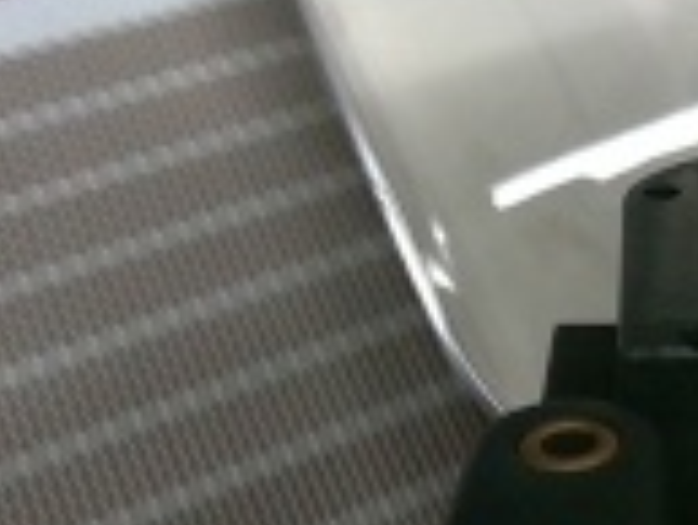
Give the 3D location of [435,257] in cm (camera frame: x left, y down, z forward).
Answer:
(-1.4, -0.1, 18.8)

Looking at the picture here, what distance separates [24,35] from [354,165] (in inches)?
2.16

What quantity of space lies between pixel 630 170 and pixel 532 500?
0.446 feet

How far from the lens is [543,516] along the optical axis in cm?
6.4

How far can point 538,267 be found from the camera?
0.610 ft

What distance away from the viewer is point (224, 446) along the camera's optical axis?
177mm

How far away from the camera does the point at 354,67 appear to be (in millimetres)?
200

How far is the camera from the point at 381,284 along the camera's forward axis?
0.186m

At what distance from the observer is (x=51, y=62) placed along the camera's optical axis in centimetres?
20.0

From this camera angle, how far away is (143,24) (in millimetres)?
203

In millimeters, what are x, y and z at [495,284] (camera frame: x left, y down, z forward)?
(-23, 3, 185)

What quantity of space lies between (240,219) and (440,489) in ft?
0.170

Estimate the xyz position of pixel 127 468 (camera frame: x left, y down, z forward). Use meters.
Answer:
(0.029, 0.028, 0.177)

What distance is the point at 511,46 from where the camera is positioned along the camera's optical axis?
20.2cm

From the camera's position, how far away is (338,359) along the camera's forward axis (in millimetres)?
182
